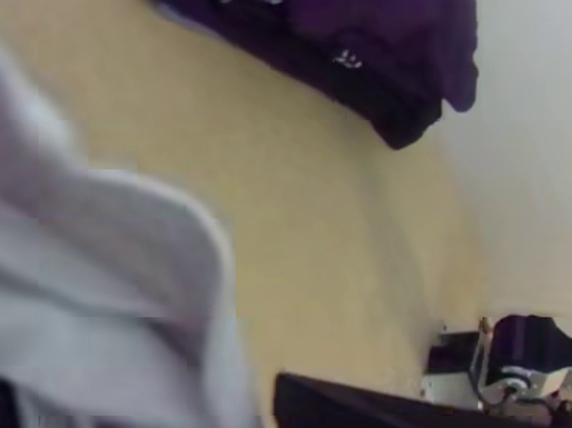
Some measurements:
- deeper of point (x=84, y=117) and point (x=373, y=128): point (x=373, y=128)
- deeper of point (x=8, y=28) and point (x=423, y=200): point (x=423, y=200)
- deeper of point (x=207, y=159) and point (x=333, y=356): point (x=333, y=356)
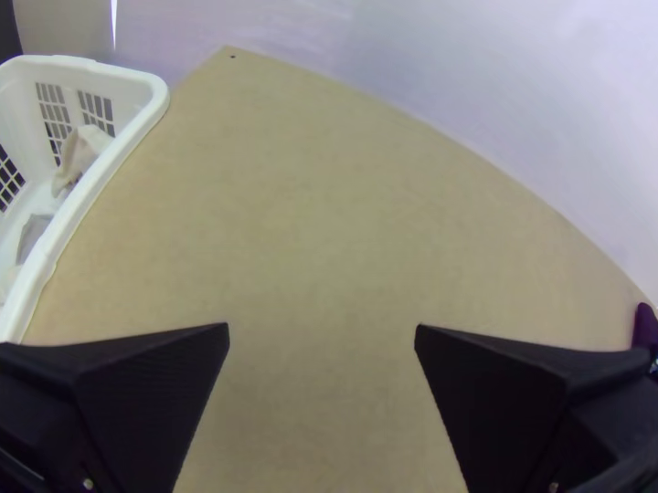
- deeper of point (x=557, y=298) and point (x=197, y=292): point (x=557, y=298)
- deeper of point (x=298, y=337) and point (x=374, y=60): point (x=374, y=60)
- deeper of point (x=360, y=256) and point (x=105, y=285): point (x=360, y=256)
